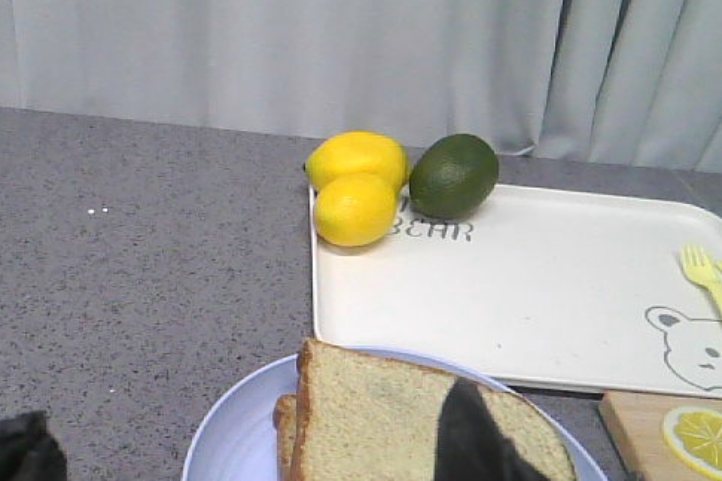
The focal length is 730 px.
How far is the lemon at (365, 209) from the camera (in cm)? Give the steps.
Actual span ≈ 6.5 cm
Opposite edges: (314, 209), (396, 209)
Apparent span = 396 - 314 = 82 px
Distance = focal length * actual span / apparent span = 730 * 6.5 / 82 = 57.9 cm
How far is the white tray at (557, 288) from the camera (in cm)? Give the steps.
Actual span ≈ 31.2 cm
Opposite edges: (313, 268), (711, 303)
Apparent span = sqrt((711 - 313)^2 + (303 - 268)^2) = 400 px
Distance = focal length * actual span / apparent span = 730 * 31.2 / 400 = 56.9 cm
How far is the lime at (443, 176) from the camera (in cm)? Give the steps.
Actual span ≈ 7.2 cm
Opposite edges: (410, 176), (497, 176)
Apparent span = 497 - 410 = 87 px
Distance = focal length * actual span / apparent span = 730 * 7.2 / 87 = 60.4 cm
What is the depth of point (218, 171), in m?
0.678
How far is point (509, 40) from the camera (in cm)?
69.8
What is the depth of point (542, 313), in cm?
54.6
